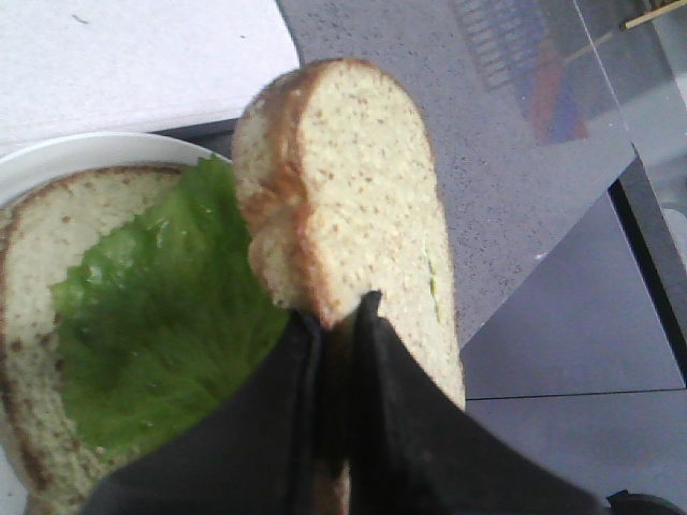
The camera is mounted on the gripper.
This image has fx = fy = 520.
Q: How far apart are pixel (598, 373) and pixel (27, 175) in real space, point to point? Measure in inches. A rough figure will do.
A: Around 37 in, point to point.
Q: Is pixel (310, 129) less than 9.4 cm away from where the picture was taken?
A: nope
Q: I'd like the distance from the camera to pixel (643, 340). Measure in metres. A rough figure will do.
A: Somewhere near 0.85 m.
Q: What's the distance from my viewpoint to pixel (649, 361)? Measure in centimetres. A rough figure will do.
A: Estimated at 85 cm.
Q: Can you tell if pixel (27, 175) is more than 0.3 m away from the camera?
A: nope
